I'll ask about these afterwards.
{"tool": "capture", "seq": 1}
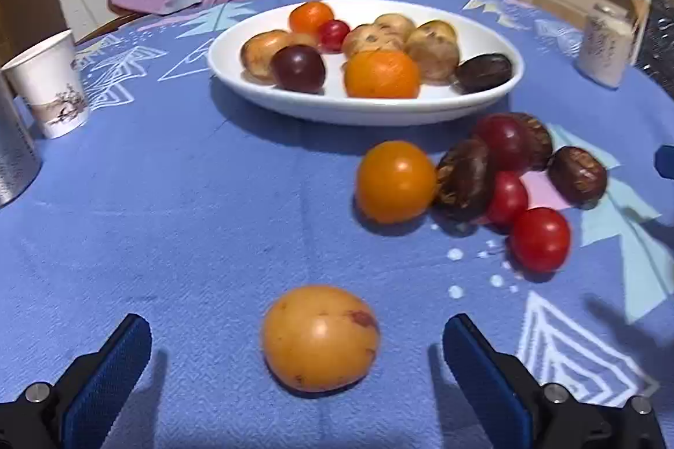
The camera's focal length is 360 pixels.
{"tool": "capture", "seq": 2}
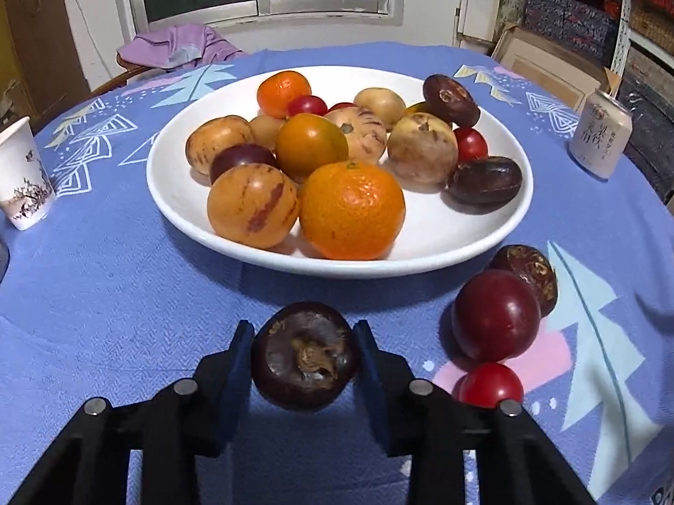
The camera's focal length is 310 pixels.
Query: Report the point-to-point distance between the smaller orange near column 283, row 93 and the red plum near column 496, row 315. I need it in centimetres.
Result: 21.5 cm
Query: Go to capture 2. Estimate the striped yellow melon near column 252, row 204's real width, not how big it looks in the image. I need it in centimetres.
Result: 3.7 cm
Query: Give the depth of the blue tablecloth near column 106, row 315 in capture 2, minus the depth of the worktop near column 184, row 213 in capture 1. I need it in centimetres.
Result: -4.6 cm
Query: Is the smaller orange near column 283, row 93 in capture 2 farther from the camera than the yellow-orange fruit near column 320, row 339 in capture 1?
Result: Yes
